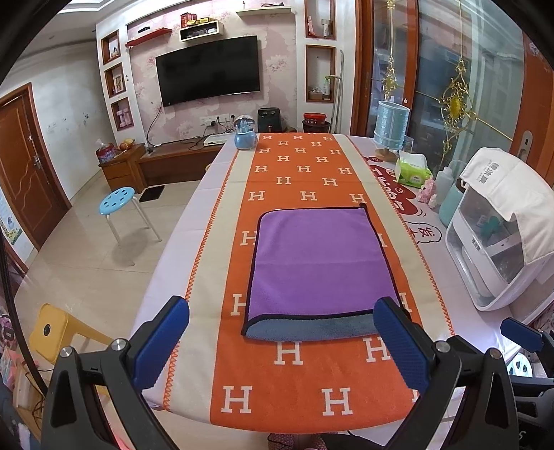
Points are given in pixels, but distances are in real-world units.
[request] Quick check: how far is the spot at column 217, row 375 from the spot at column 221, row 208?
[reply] Approx. 0.437 m.
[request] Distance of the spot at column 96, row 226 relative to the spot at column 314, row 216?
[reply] Approx. 2.374 m.
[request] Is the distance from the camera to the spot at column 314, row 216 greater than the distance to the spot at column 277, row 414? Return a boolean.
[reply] True
